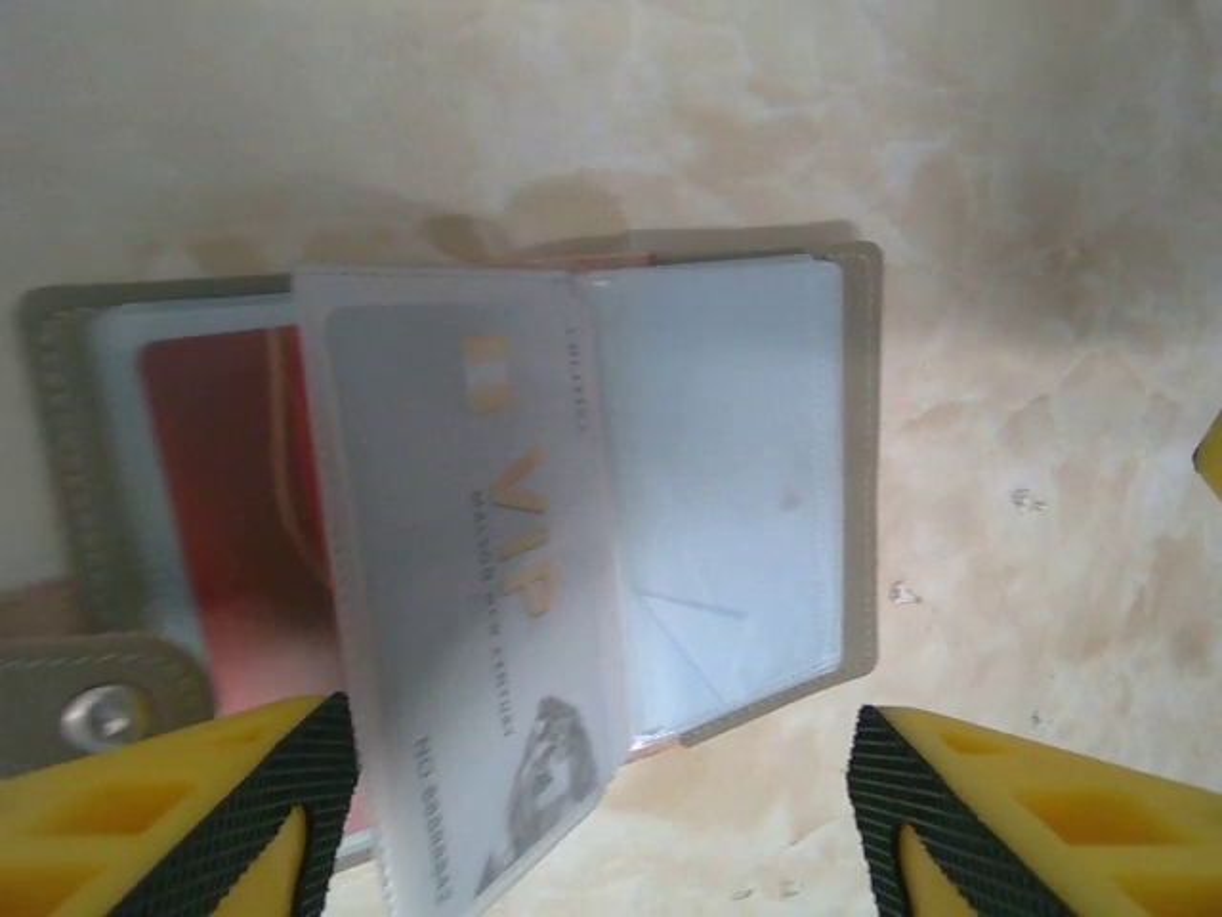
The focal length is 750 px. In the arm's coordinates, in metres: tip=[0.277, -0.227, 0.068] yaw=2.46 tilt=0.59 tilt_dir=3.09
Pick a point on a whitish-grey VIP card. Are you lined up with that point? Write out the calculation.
Whitish-grey VIP card: pixel (480, 612)
Where the gripper would land: (514, 659)
Error right in the image ≈ -0.006 m
Error up in the image ≈ 0.009 m
Image right, in the arm's axes = (cos(yaw), sin(yaw)) = (cos(2.46), sin(2.46)) = (-0.777, 0.630)
Image up, in the arm's axes = (-sin(yaw), cos(yaw)) = (-0.630, -0.777)
Move = error right × image right + error up × image up = -0.006 × (-0.777, 0.630) + 0.009 × (-0.630, -0.777) = (-0.001, -0.011) m
New position = tip + move = (0.277, -0.227) + (-0.001, -0.011) = (0.276, -0.238) m
Length of the move = √((-0.001)² + (-0.011)²) = 0.011 m
Lined up (within 0.02 m)? 0.011 < 0.02, so yes
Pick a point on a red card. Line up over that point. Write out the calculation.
Red card: pixel (220, 497)
Where the gripper would land: (514, 659)
Error right in the image ≈ -0.041 m
Error up in the image ≈ 0.026 m
Image right, in the arm's axes = (cos(yaw), sin(yaw)) = (cos(2.46), sin(2.46)) = (-0.777, 0.630)
Image up, in the arm's axes = (-sin(yaw), cos(yaw)) = (-0.630, -0.777)
Move = error right × image right + error up × image up = -0.041 × (-0.777, 0.630) + 0.026 × (-0.630, -0.777) = (0.015, -0.046) m
New position = tip + move = (0.277, -0.227) + (0.015, -0.046) = (0.292, -0.273) m
Length of the move = √(0.015² + (-0.046)²) = 0.048 m
Lined up already (within 0.02 m)? 0.048 ≥ 0.02, so no
